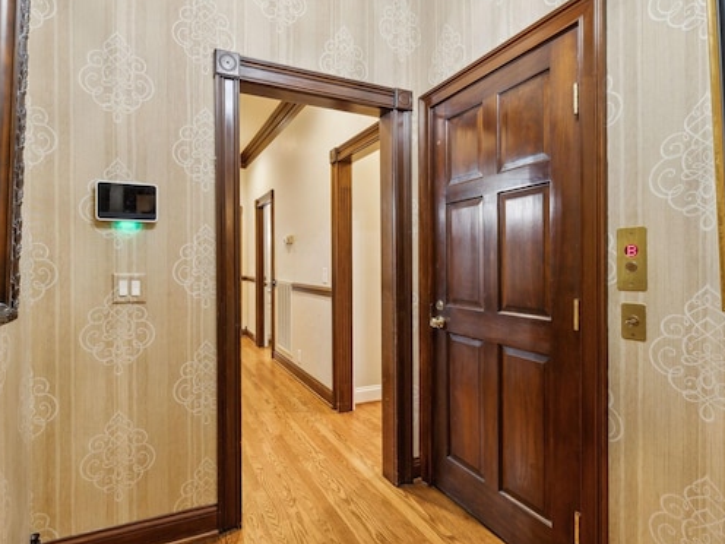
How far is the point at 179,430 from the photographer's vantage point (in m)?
1.75

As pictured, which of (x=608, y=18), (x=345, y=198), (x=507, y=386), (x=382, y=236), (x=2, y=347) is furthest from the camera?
(x=345, y=198)

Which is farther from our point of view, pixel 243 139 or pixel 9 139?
pixel 243 139

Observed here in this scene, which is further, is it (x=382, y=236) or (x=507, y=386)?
(x=382, y=236)

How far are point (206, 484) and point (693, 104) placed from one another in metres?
2.20

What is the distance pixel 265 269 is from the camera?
6068 millimetres

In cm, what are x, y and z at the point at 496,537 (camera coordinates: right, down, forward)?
(57, 116, 187)

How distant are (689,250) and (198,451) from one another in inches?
75.3

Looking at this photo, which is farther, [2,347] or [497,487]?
[497,487]

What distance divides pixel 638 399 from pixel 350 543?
1251 millimetres

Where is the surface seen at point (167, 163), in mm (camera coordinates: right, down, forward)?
(-829, -459, 1729)

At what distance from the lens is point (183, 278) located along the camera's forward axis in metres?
1.76

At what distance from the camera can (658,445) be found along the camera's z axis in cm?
132

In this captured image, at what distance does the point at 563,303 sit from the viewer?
1592mm

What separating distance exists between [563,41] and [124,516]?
2.51 metres

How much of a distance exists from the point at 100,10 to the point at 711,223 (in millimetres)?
2214

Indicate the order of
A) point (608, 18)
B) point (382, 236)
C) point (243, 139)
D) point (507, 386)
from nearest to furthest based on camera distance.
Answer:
point (608, 18), point (507, 386), point (382, 236), point (243, 139)

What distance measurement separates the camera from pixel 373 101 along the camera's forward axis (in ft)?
7.22

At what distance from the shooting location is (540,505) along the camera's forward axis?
1.69 metres

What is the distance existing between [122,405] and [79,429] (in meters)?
0.17

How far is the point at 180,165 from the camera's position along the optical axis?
1753 millimetres

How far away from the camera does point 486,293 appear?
1.92 m

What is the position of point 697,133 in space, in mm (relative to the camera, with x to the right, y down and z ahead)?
(912, -377, 1225)
